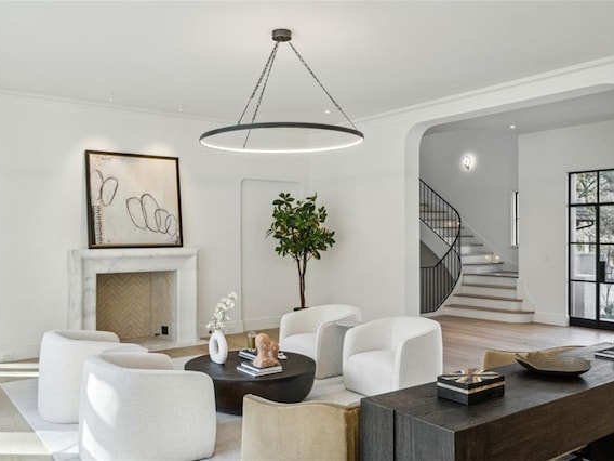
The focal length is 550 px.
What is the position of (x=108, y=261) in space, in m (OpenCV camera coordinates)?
(-2.47, 0.38, 6.88)

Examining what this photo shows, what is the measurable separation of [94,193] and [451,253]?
690 centimetres

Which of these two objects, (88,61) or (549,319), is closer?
(88,61)

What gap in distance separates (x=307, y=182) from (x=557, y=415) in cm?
691

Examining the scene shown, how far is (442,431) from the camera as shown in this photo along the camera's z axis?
198cm

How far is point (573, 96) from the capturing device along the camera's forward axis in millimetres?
5864

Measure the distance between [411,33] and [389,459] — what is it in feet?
11.2

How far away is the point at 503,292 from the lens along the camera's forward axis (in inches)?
384

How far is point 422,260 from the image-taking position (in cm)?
1166

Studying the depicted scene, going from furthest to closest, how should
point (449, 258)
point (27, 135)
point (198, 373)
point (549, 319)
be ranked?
point (449, 258), point (549, 319), point (27, 135), point (198, 373)

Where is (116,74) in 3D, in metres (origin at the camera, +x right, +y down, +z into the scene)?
(-1.93, -1.58, 5.61)

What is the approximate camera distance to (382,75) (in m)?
5.71

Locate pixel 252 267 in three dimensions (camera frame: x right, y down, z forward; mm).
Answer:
(-827, 565, 8394)

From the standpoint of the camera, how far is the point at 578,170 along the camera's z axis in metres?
8.81

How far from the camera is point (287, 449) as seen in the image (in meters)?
2.73

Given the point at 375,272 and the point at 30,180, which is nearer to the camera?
the point at 30,180

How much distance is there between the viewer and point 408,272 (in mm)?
7363

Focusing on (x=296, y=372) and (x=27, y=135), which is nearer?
(x=296, y=372)

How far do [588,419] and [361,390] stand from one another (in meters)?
2.68

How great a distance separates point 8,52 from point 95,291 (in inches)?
118

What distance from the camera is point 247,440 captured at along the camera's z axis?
2979 millimetres

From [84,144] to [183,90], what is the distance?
1.56 metres

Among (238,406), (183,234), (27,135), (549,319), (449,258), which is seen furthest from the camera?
(449,258)
